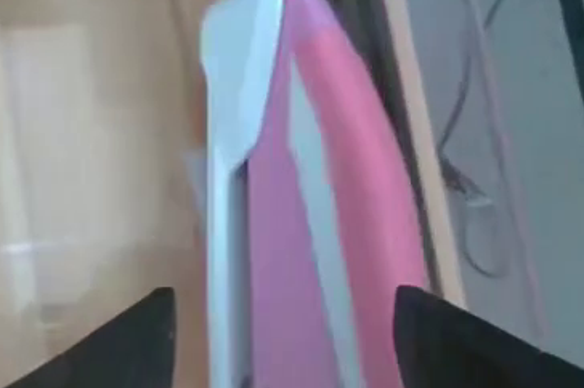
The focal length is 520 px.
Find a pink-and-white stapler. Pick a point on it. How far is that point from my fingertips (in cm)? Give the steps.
Where the fingertips would meet: at (289, 307), depth: about 10.9 cm
Pink-and-white stapler: at (291, 249), depth: about 15.5 cm
Forward = object depth - fingertip depth = 15.5 - 10.9 = 4.6 cm
Right of the fingertips: about 0.5 cm
Down from the fingertips: about -1.0 cm
Distance = sqrt(forward^2 + right^2 + down^2) = sqrt(4.6^2 + 0.5^2 + (-1.0)^2) = 4.7 cm
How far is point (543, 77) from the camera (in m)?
1.249
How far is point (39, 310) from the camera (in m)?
0.189
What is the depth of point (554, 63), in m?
1.261
